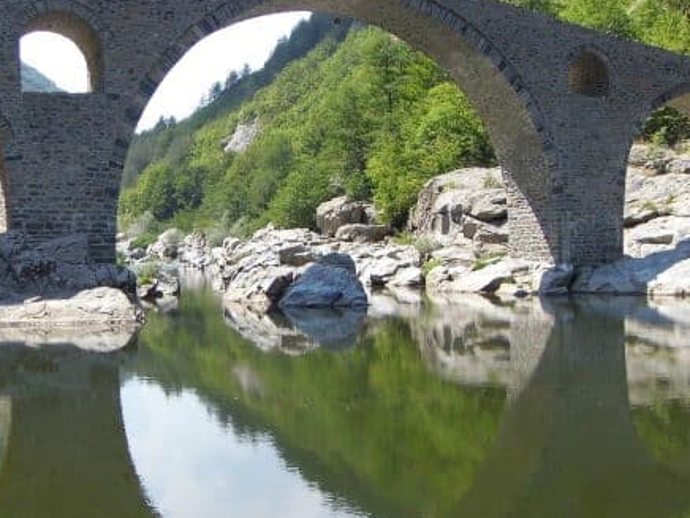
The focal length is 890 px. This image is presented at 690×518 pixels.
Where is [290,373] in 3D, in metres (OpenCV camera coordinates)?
(-0.67, 1.39, 10.82)

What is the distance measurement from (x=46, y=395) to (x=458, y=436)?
4.27 metres

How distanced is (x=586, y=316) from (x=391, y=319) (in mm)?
3697

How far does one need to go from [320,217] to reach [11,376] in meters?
30.3

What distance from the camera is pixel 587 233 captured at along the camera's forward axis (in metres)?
23.5

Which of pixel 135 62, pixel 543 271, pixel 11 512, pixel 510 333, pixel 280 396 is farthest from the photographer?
pixel 543 271

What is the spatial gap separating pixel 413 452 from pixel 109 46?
12.8 meters

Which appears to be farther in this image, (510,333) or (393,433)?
(510,333)

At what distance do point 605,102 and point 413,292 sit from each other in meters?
7.13

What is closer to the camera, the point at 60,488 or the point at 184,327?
the point at 60,488

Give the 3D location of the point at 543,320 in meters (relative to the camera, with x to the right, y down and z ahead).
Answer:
(3.65, 1.14, 16.67)

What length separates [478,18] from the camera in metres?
21.8

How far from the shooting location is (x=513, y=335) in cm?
1457

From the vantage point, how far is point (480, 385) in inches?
387

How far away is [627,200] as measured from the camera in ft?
88.8

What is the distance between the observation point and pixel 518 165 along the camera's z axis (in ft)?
78.8

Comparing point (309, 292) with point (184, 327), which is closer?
point (184, 327)

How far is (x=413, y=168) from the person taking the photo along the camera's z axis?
34.9 m

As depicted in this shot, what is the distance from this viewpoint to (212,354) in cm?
1272

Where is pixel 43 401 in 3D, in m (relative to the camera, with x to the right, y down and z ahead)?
(-2.99, 1.41, 8.64)

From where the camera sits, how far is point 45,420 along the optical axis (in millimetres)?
7835

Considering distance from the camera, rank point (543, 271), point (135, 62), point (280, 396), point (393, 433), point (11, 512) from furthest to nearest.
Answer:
point (543, 271), point (135, 62), point (280, 396), point (393, 433), point (11, 512)

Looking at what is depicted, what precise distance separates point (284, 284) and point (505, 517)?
1574cm
